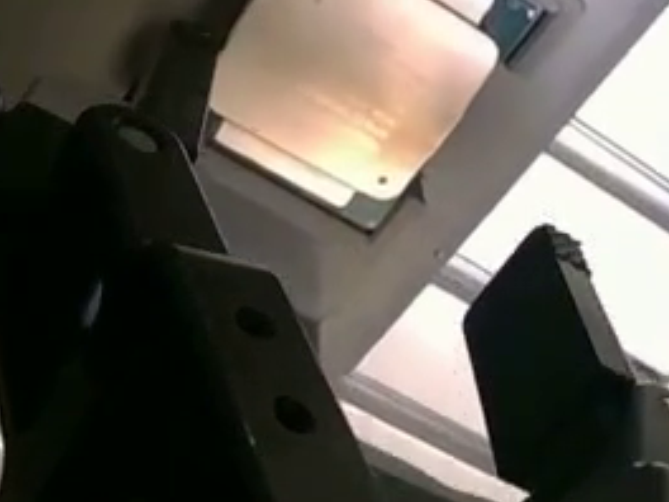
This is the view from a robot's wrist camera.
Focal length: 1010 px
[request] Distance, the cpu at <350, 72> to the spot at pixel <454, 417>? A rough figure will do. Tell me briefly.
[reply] Straight line: 11 centimetres.
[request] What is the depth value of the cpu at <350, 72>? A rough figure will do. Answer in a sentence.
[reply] The camera is 17 centimetres from the cpu at <350, 72>.
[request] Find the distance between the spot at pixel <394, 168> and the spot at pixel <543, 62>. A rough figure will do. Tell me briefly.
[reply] roughly 3 centimetres
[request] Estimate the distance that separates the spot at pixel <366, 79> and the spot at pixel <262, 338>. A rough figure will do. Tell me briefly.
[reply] Estimated: 10 centimetres.
